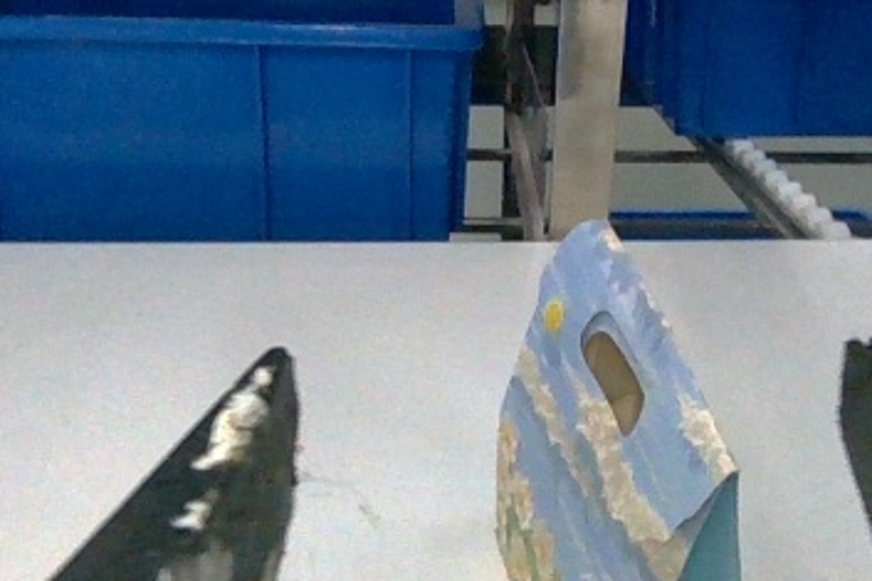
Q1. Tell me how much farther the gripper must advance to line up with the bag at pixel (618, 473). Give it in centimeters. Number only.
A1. 13.4

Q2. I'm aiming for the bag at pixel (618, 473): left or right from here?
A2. right

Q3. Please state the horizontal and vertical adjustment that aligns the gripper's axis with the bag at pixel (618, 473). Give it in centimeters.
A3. right 3.2, down 16.8

